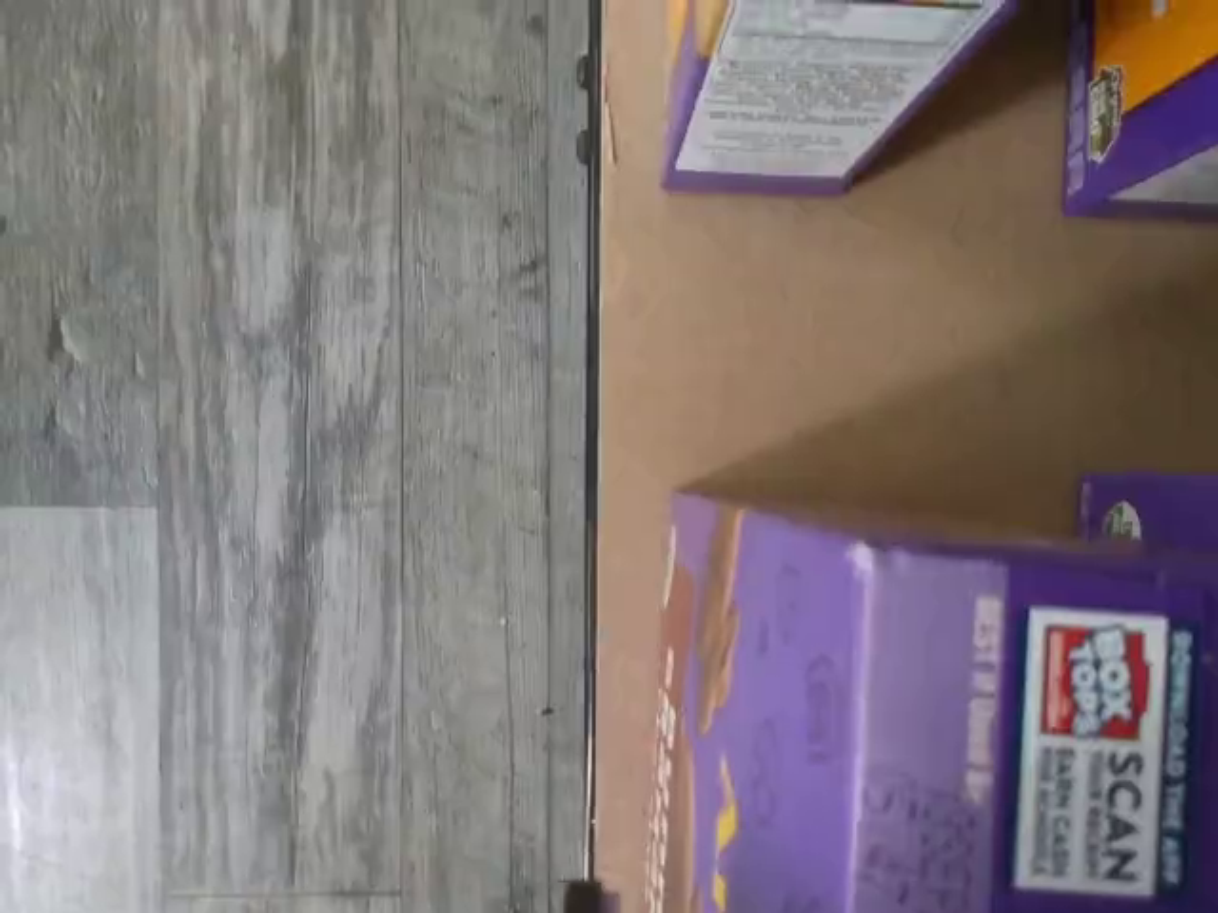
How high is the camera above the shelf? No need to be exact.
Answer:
30 cm
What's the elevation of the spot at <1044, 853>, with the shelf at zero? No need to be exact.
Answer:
20 cm
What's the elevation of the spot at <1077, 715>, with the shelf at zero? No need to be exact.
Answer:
20 cm
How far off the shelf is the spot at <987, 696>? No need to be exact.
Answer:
20 cm
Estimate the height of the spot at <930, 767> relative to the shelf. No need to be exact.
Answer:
20 cm
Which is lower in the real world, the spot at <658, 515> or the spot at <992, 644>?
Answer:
the spot at <658, 515>
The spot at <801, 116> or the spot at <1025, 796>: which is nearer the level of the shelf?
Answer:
the spot at <801, 116>
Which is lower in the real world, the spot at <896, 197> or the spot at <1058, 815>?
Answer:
the spot at <896, 197>
